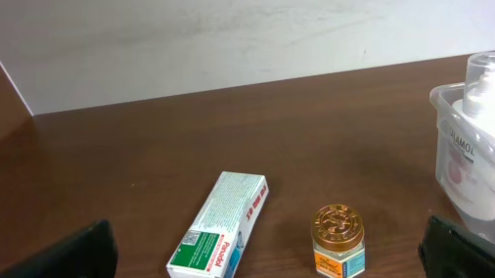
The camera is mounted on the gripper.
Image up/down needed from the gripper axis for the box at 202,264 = down
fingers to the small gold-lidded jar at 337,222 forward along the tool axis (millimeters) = 113
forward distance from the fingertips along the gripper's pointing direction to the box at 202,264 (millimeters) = 105
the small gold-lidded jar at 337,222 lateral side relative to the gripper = right
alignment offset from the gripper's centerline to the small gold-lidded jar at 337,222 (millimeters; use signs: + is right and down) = (50, 103)
